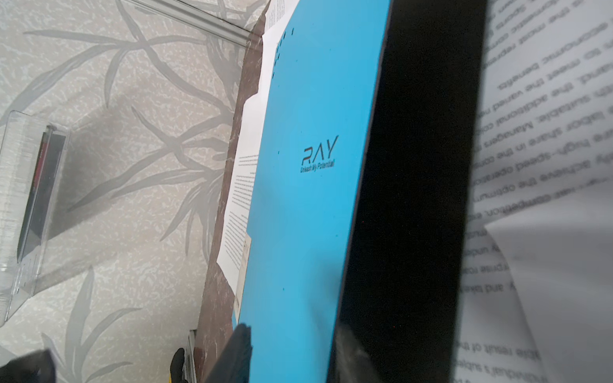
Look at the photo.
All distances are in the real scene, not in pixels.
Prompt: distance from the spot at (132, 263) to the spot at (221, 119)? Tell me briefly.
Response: They're about 15 in apart.

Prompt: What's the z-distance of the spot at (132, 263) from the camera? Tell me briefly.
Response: The spot at (132, 263) sits about 24 in away.

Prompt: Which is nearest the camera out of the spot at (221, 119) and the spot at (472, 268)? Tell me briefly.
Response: The spot at (472, 268).

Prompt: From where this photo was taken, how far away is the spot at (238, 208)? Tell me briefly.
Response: Depth: 17 in.

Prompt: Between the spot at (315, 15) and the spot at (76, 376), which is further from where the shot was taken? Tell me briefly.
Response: The spot at (76, 376) is deeper.

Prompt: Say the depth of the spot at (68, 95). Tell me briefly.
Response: Roughly 21 in.

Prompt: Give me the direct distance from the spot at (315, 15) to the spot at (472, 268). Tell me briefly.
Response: I get 6 in.

